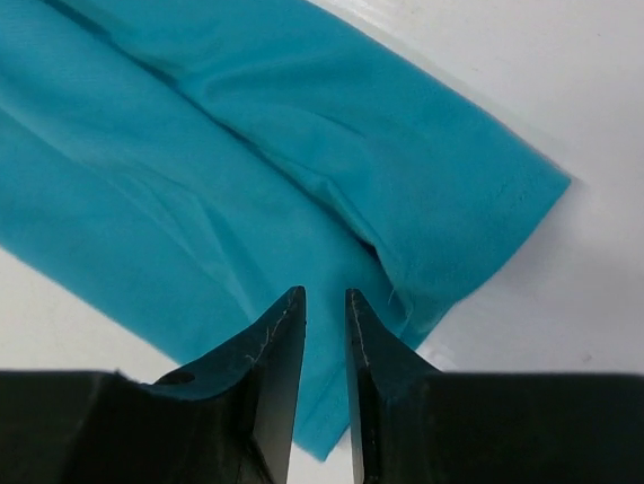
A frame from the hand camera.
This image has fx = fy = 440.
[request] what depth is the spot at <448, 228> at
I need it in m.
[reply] 0.160
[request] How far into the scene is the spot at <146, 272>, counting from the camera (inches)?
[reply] 8.9
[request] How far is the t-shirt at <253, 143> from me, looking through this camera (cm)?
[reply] 18.2
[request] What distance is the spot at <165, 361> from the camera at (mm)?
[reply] 243
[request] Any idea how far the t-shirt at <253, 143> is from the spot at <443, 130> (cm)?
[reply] 7.6
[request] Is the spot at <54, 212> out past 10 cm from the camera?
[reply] yes
